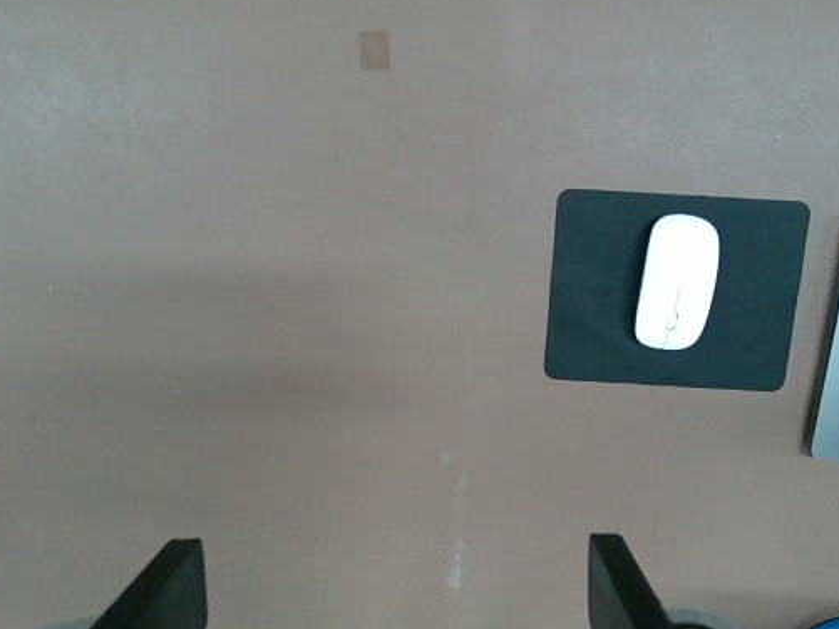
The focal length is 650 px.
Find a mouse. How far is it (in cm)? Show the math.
Location: (679, 280)
Endpoints: (667, 350), (689, 217)
Size in pixels = √((689 - 667)² + (350 - 217)²) = 135 px
Actual size ≈ 11.0 cm
Depth = focal length · actual size / size in pixels = 650 · 11.0 / 135 = 53.0 cm
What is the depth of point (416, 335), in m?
0.56
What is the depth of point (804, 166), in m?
0.53
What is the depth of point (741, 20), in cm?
50.7
